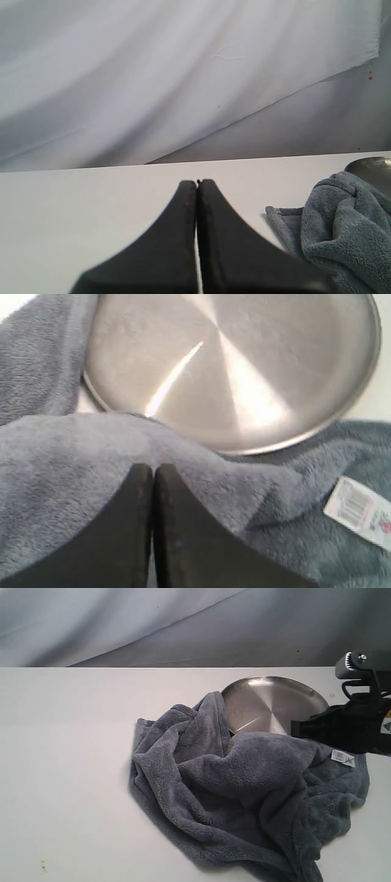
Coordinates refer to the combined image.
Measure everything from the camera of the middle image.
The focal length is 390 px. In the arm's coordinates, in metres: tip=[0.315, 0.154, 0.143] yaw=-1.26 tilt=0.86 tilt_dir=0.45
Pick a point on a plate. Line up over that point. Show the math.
Plate: pixel (235, 340)
Spot straight below the gripper: (181, 566)
Offset right in the picture ≈ 0.054 m
Offset up in the picture ≈ 0.191 m
Picture right, in the arm's axes = (cos(yaw), sin(yaw)) = (cos(-1.26), sin(-1.26)) = (0.306, -0.952)
Picture up, in the arm's axes = (-sin(yaw), cos(yaw)) = (0.952, 0.306)
Move = offset right * picture right + offset up * picture up = 0.054 * (0.306, -0.952) + 0.191 * (0.952, 0.306) = (0.198, 0.007) m
Target = tip + move = (0.315, 0.154) + (0.198, 0.007) = (0.513, 0.161) m
Length of the move = sqrt(0.198^2 + 0.007^2) = 0.198 m
Already lined up (within 0.02 m)? 0.198 >= 0.02, so no
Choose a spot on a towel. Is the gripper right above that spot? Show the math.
Towel: pixel (16, 388)
Spot straight below the gripper: (181, 566)
Offset right in the picture ≈ -0.131 m
Offset up in the picture ≈ 0.134 m
Picture right, in the arm's axes = (cos(yaw), sin(yaw)) = (cos(-1.26), sin(-1.26)) = (0.306, -0.952)
Picture up, in the arm's axes = (-sin(yaw), cos(yaw)) = (0.952, 0.306)
Move = offset right * picture right + offset up * picture up = -0.131 * (0.306, -0.952) + 0.134 * (0.952, 0.306) = (0.087, 0.166) m
Target = tip + move = (0.315, 0.154) + (0.087, 0.166) = (0.402, 0.320) m
Length of the move = sqrt(0.087^2 + 0.166^2) = 0.187 m
Lined up (within 0.02 m)? 0.187 >= 0.02, so no
